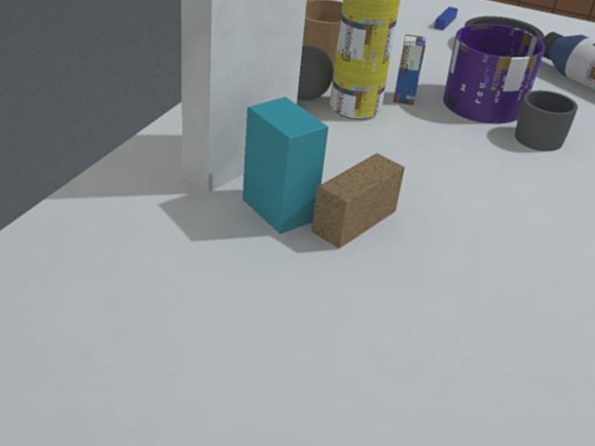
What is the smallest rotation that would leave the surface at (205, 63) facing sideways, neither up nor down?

0°.

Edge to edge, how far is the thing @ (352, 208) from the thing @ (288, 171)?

7 millimetres.

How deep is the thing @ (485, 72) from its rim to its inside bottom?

68 millimetres.

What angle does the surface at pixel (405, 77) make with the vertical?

0°.

